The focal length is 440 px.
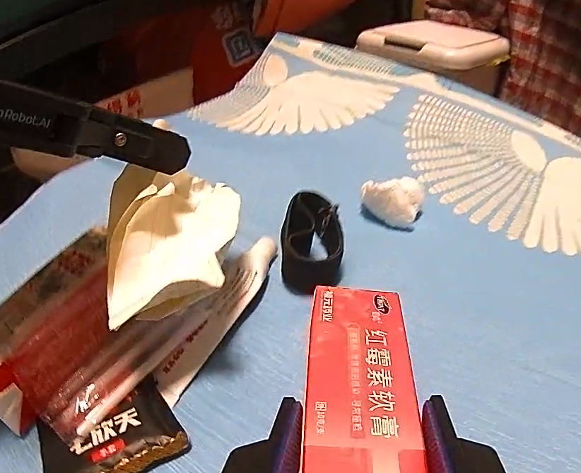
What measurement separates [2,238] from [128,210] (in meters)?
0.225

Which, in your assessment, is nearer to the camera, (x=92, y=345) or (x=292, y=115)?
(x=92, y=345)

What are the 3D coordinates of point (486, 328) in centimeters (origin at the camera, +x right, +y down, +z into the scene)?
(10.1, 4.6, 20.4)

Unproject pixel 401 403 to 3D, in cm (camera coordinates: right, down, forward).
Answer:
(3.1, 4.7, 11.4)

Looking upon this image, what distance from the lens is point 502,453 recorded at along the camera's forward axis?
0.480ft

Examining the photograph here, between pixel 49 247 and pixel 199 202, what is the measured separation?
166mm

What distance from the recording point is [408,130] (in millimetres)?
379

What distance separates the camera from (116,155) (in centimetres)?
17.2

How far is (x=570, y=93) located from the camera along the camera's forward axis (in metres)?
0.609

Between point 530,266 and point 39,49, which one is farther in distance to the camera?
point 39,49

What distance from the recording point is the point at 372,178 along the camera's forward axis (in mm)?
332

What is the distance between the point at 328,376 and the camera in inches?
4.86

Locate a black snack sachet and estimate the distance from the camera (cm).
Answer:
(108, 451), 15.6 cm

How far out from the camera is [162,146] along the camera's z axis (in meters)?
0.189

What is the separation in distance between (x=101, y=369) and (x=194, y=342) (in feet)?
0.165

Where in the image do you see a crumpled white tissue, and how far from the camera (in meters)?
(172,246), 0.179 meters

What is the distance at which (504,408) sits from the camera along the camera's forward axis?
0.164 metres

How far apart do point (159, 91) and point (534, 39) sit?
59.4cm
